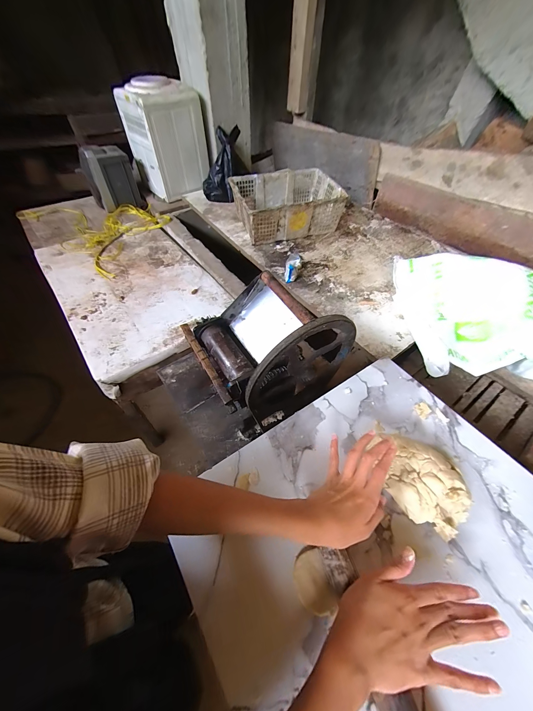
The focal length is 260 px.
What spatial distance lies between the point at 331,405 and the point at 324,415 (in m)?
0.03

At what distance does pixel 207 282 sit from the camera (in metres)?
1.06

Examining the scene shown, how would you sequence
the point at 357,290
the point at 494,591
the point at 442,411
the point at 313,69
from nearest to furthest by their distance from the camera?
the point at 494,591 → the point at 442,411 → the point at 357,290 → the point at 313,69

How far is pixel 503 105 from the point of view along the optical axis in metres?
1.76

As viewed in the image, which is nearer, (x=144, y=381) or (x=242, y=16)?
(x=144, y=381)

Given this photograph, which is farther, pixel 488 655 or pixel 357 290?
pixel 357 290

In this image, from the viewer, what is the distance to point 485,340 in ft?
2.46

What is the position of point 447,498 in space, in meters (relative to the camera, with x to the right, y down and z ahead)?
(0.234, 0.185, 0.334)

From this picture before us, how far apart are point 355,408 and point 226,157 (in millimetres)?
1406

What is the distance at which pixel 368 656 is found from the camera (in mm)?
235

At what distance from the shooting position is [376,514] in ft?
1.03

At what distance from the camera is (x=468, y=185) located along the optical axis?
1074 mm

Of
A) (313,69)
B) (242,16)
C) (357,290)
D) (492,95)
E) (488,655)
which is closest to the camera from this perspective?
(488,655)

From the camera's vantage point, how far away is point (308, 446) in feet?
1.41

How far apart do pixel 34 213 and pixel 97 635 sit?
1.81m

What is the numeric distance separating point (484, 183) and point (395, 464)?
4.168 feet

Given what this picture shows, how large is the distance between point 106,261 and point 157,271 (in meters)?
0.24

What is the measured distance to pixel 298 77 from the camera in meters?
1.39

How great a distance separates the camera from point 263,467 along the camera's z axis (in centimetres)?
40.9

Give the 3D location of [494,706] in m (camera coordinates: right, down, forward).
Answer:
(0.233, 0.358, 0.263)

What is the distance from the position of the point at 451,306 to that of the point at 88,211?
6.019ft

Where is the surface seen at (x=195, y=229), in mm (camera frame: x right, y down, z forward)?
(-403, -715, 1466)
